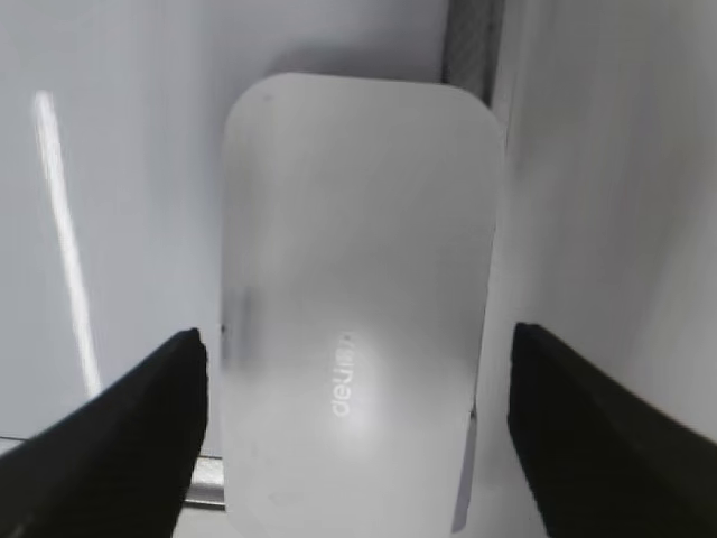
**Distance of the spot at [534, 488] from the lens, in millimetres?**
107

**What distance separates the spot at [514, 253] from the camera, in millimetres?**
166

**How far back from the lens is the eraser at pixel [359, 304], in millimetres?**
136

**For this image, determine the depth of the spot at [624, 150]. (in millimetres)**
154

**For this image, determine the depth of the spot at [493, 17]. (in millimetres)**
140

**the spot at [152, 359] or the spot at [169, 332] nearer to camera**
spot at [152, 359]

